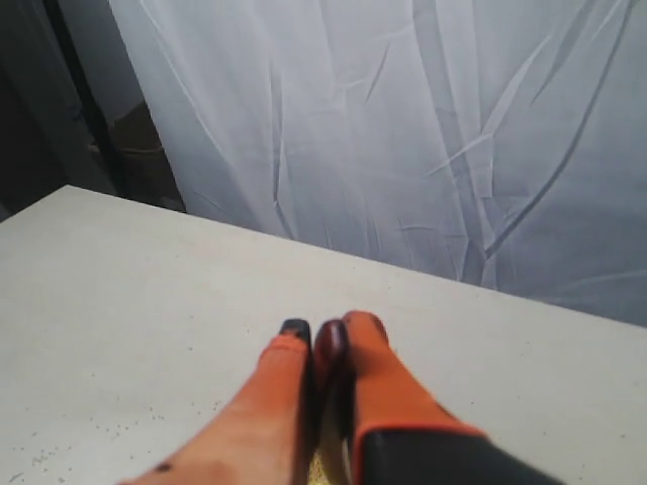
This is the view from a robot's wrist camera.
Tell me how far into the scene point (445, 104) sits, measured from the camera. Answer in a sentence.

The range from the camera to point (445, 104) is 47.0 centimeters.

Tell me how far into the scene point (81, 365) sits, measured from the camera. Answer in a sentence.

The range from the camera to point (81, 365) is 39.9 centimeters.

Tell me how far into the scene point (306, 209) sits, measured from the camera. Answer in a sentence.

The range from the camera to point (306, 209) is 65.6 centimeters.

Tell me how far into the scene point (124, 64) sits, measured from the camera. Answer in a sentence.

The range from the camera to point (124, 64) is 65.0 centimeters.

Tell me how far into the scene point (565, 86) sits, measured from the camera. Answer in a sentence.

The range from the camera to point (565, 86) is 40.1 centimeters.

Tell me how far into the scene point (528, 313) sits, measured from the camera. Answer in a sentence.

The range from the camera to point (528, 313) is 36.9 centimeters.

